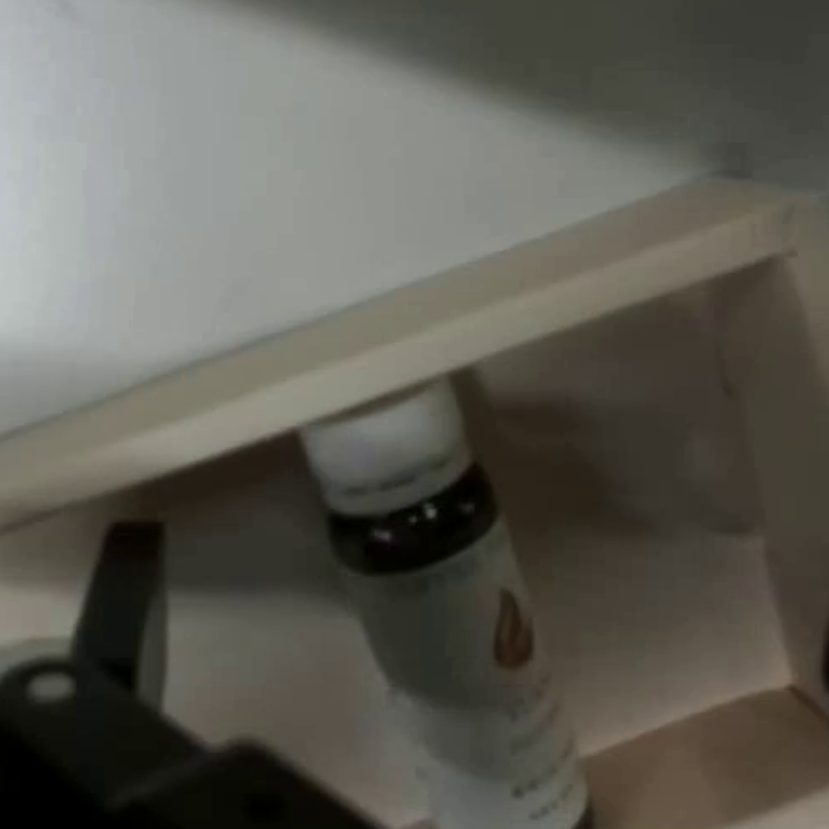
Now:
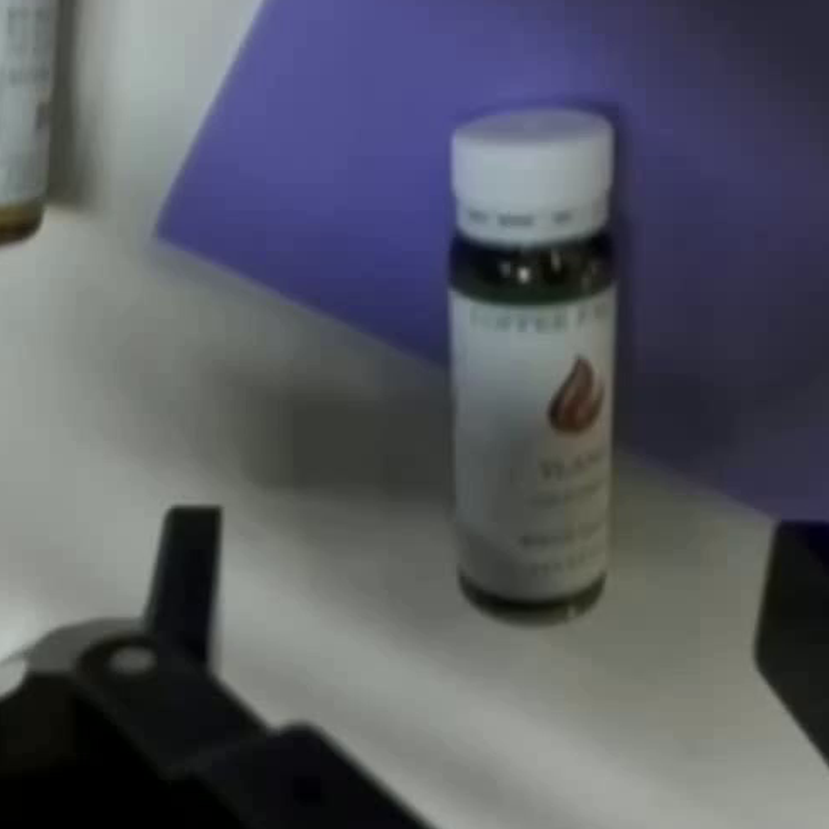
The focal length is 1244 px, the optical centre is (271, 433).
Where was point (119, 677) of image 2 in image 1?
on the gripper
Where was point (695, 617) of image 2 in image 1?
out of view
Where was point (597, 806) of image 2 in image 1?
out of view
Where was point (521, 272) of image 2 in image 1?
out of view
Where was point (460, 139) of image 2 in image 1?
out of view
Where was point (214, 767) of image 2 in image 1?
on the gripper
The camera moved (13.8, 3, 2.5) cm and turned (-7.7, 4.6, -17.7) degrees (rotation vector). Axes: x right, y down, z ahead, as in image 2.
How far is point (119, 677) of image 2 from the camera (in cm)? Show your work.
Match in image 1: it moves with the camera, so can't triangulate
Depth ≈ 11.7 cm
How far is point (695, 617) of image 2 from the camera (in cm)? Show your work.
Match in image 1: out of view, so can't triangulate
Depth ≈ 23.3 cm
